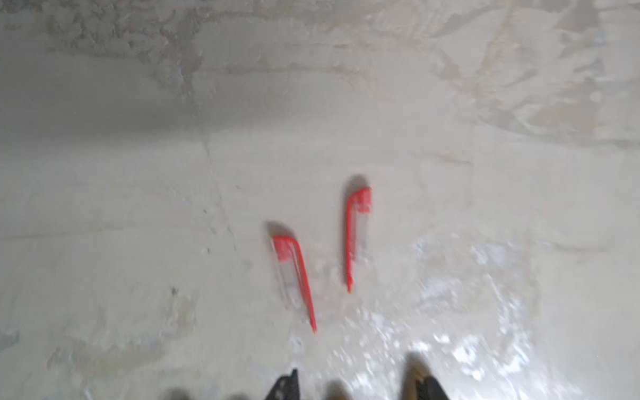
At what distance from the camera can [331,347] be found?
0.632 ft

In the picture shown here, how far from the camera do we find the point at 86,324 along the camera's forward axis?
18.9cm

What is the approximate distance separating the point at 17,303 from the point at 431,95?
0.742ft

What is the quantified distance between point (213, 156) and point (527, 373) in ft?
0.69

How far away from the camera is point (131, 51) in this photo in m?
0.18

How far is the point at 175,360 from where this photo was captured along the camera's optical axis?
0.19m

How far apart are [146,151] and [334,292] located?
0.375ft

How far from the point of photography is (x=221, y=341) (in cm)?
19.1

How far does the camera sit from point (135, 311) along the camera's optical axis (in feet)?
0.62

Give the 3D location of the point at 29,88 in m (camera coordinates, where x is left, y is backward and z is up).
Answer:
(0.134, -0.181, 0.049)

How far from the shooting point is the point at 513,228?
192 millimetres

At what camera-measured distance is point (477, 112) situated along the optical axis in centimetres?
18.7

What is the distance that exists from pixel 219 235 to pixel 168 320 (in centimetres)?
4.7

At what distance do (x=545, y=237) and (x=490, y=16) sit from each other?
0.393 feet

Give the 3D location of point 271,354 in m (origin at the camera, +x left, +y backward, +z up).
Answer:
(0.024, -0.192, -0.076)

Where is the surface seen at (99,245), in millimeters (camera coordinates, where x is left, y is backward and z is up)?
(106, -187, -20)

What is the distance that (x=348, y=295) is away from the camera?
0.19 meters

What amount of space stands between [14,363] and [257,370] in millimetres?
114
